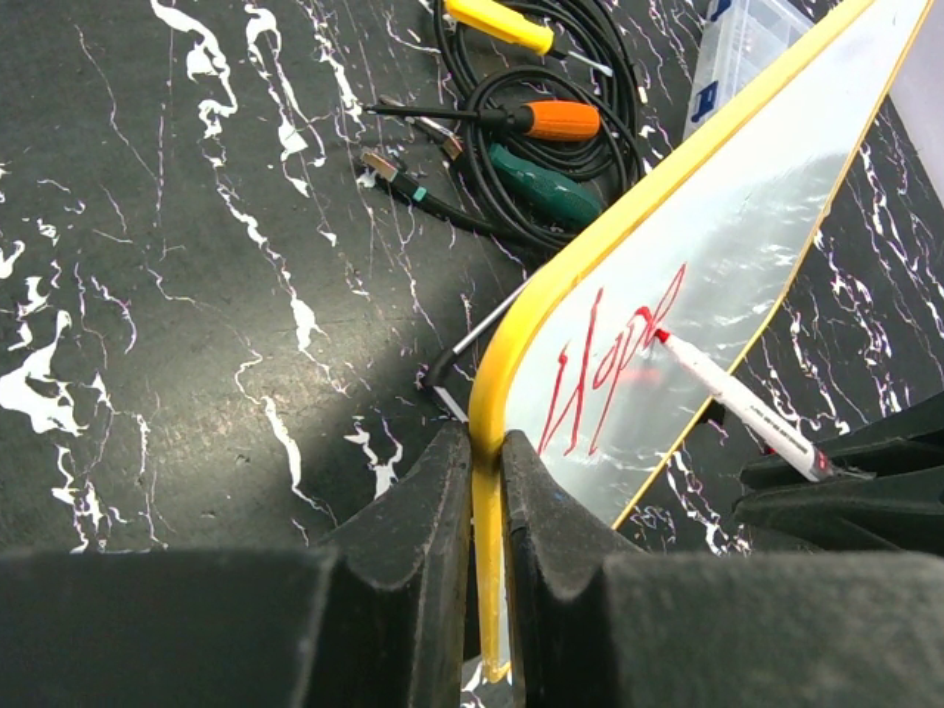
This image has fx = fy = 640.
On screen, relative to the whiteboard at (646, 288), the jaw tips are lower.
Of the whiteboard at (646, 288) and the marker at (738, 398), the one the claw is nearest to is the whiteboard.
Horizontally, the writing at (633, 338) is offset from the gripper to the right.
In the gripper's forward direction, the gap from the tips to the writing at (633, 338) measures 44 mm.
